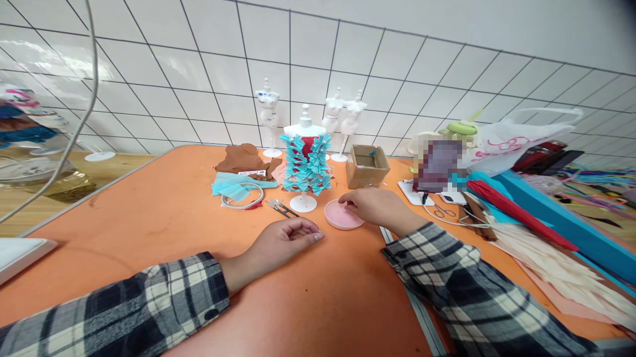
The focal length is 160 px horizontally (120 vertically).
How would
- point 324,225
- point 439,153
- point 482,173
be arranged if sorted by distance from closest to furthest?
point 324,225
point 439,153
point 482,173

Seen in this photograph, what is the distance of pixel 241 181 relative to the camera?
14.72 inches

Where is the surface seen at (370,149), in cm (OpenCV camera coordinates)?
(14.1, -12.3, 46.8)

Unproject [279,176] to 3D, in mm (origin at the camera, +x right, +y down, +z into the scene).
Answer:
(-71, -9, 251)

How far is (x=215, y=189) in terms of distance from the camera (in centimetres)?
35.8

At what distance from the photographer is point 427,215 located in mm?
391

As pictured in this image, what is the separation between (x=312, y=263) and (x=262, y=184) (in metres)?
0.250

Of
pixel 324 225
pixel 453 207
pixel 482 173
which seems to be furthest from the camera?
pixel 482 173

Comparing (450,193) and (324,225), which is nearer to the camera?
(324,225)

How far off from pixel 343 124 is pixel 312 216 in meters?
0.342

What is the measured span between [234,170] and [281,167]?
227 mm

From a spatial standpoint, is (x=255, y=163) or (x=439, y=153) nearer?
(x=439, y=153)

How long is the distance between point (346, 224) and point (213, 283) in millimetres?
232

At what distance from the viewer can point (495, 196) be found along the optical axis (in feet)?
1.199

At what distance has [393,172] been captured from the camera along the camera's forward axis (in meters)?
0.532

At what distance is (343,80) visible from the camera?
1.318ft

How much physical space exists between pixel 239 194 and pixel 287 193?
0.108 meters

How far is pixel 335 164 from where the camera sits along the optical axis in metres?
0.531

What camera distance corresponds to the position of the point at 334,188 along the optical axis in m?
0.429

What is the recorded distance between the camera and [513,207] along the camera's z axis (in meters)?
0.338

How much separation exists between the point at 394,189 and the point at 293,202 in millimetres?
298

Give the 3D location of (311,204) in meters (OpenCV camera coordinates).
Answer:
(-0.029, 0.075, 0.365)

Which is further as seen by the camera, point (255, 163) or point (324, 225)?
point (255, 163)
